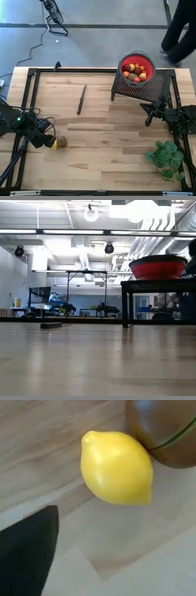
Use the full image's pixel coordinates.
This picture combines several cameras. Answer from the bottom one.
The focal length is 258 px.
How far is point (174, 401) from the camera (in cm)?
14.5
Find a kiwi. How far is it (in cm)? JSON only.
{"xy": [174, 416], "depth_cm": 14.5}
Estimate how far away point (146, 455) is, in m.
0.151
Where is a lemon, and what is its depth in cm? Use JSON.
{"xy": [116, 467], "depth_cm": 14.6}
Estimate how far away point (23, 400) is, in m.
0.154
